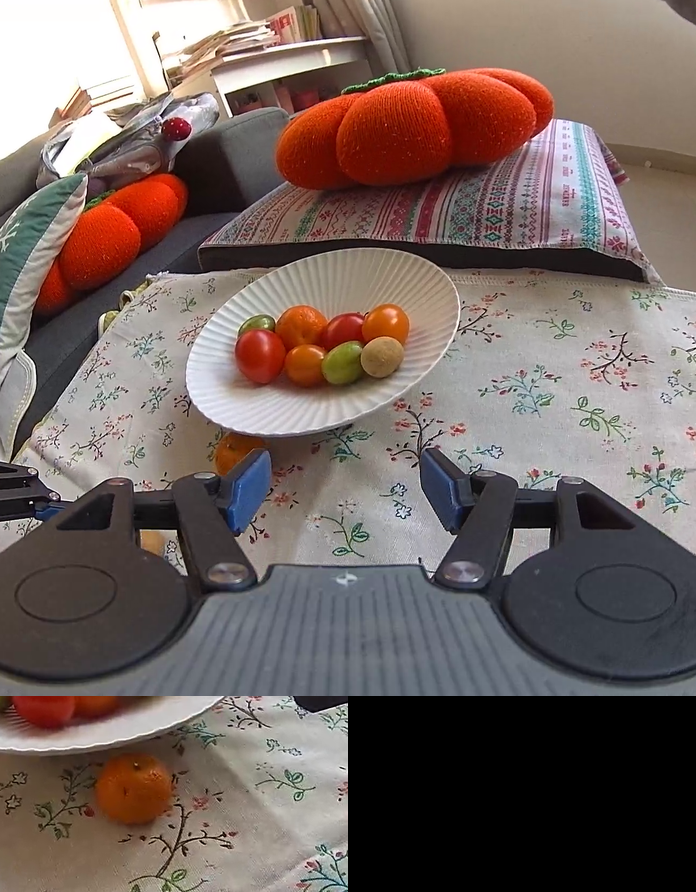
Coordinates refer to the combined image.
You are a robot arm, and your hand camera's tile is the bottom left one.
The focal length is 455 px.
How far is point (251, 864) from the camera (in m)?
0.217
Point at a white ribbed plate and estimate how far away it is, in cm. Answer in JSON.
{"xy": [203, 702], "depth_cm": 24.2}
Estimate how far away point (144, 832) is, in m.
0.230
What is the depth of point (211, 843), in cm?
22.6
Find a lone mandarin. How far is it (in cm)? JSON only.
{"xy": [134, 788], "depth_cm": 21.5}
